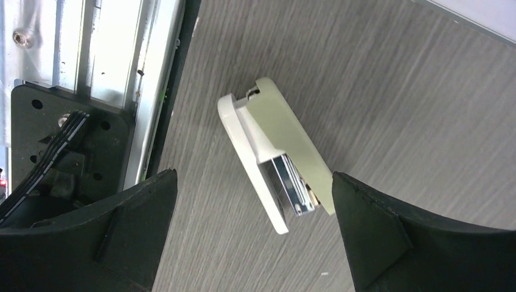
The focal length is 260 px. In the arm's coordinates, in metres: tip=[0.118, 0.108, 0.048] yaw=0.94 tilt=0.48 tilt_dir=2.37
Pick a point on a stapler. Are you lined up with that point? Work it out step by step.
Stapler: pixel (269, 138)
Spot straight below the gripper: (252, 167)
Error right in the picture: about 0.011 m
Error up in the picture: about 0.018 m
Picture right, in the arm's axes = (cos(yaw), sin(yaw)) = (cos(0.94), sin(0.94)) = (0.590, 0.808)
Picture up, in the arm's axes = (-sin(yaw), cos(yaw)) = (-0.808, 0.590)
Move = error right * picture right + error up * picture up = 0.011 * (0.590, 0.808) + 0.018 * (-0.808, 0.590) = (-0.008, 0.020) m
Goal = tip + move = (0.118, 0.108) + (-0.008, 0.020) = (0.110, 0.128) m
Length of the move = sqrt((-0.008)^2 + 0.020^2) = 0.022 m
Lined up (within 0.02 m)? 0.022 >= 0.02, so no
